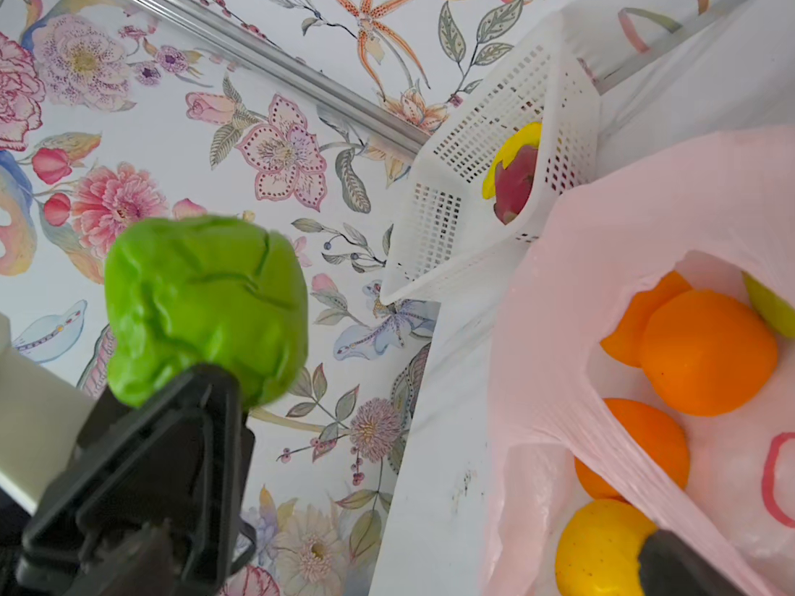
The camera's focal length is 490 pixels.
[request] For a straight-on approach to the yellow fruit at (x=597, y=568), what lateral and vertical repositioning does the gripper need first? No need to be exact.
[reply] 0.12 meters to the right, then 0.19 meters down
[request] What is the distance between the camera and the yellow fruit at (x=597, y=568)? No need to be exact.
[reply] 0.30 meters
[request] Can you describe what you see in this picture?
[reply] A black gripper holds a green, bell-pepper-like item in front of floral wallpaper, beside a pale marbled surface with a white basket and a pink plastic bag, both containing fruit or toy fruit.
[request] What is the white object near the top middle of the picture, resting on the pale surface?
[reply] A white plastic basket with holes
